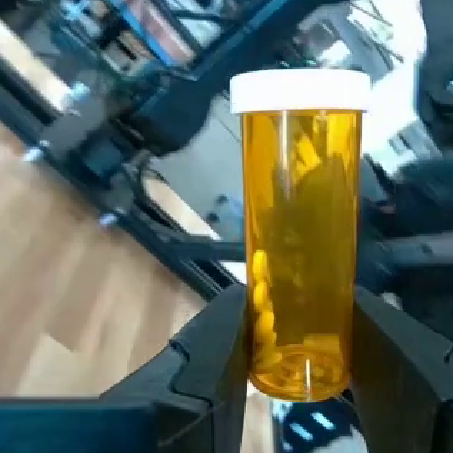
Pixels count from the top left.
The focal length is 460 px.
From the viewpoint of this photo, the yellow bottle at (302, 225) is 8.9cm away.
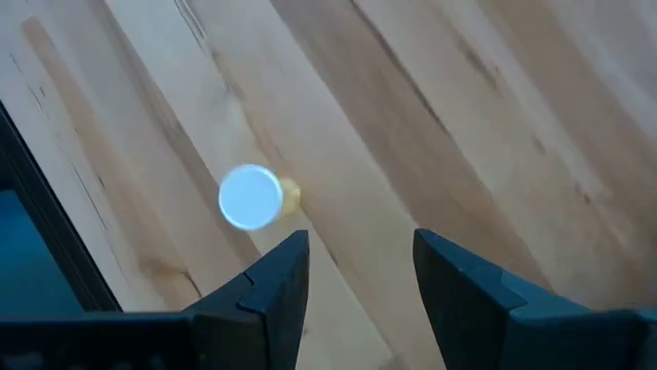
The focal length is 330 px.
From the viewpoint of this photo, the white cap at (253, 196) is 14.2cm away.
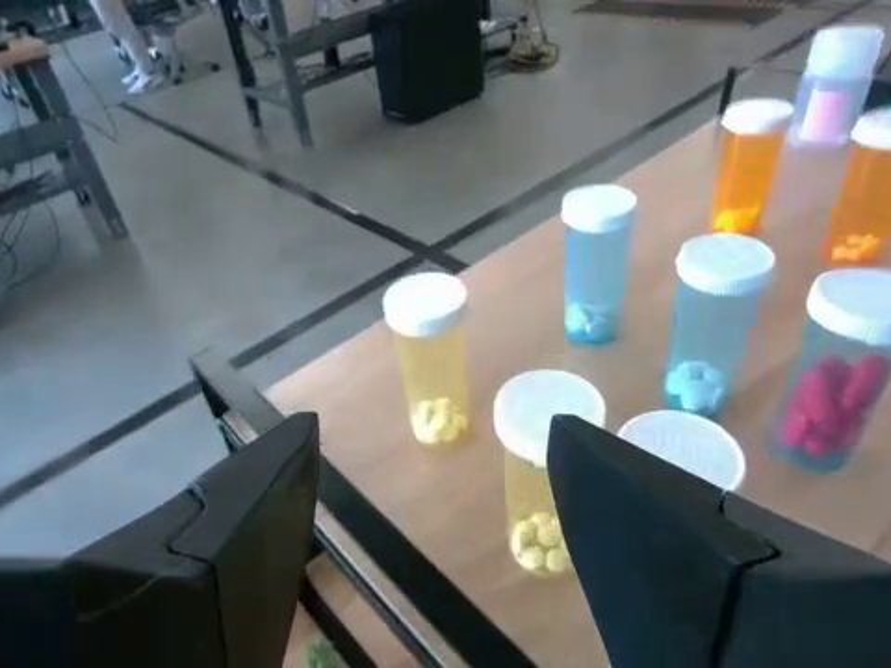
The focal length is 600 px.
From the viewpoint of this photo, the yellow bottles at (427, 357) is 19.9cm away.
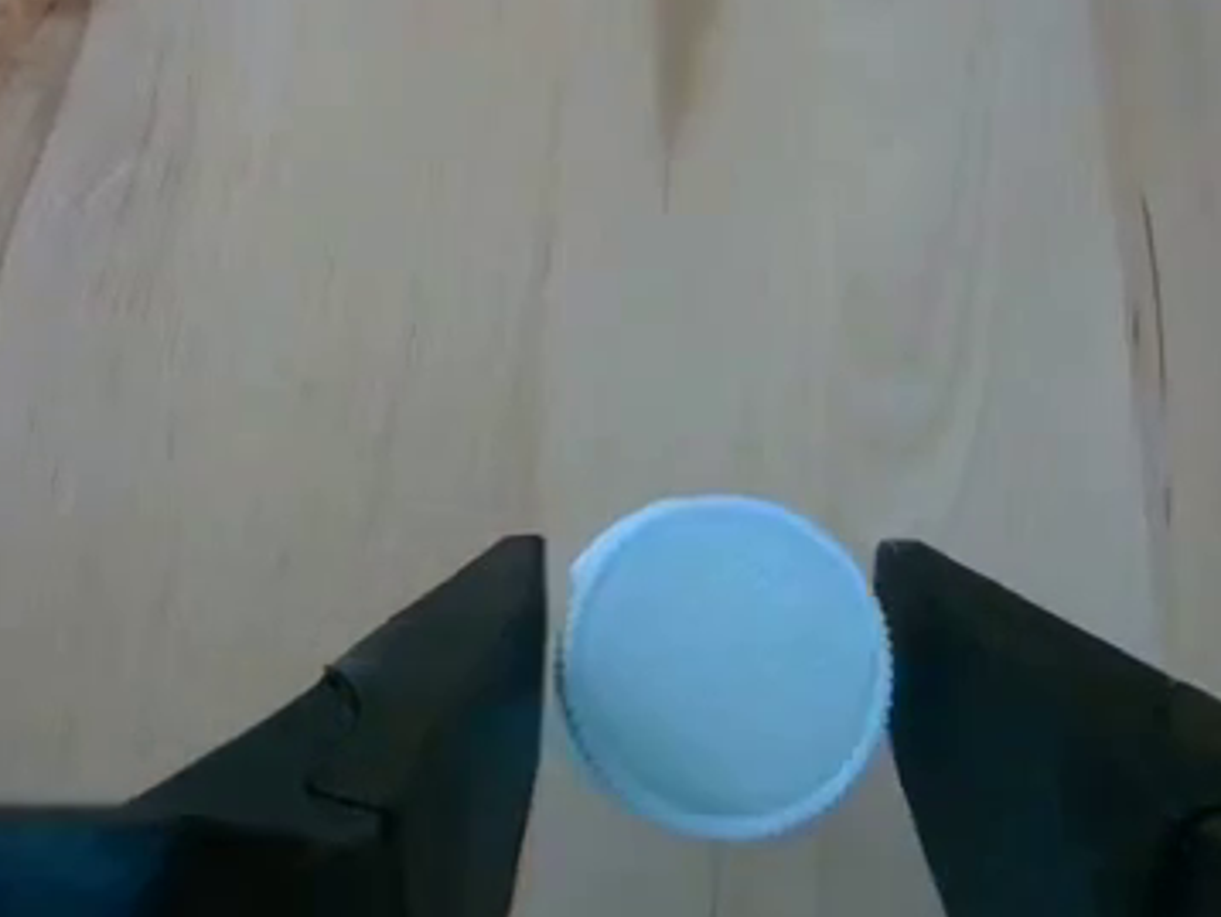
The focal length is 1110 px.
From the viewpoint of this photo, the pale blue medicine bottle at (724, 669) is 8.5cm away.
